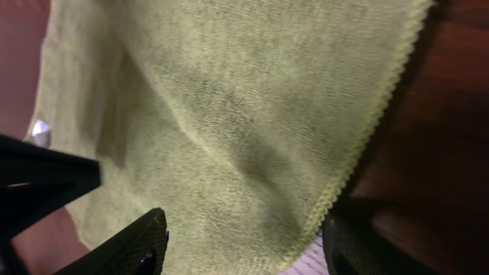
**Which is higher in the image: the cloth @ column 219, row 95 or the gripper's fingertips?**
the cloth @ column 219, row 95

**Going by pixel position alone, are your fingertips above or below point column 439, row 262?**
above

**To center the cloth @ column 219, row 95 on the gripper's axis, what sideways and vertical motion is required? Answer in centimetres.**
1.1 left, 4.0 up

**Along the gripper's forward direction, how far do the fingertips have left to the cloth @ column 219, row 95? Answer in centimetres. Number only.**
4.3

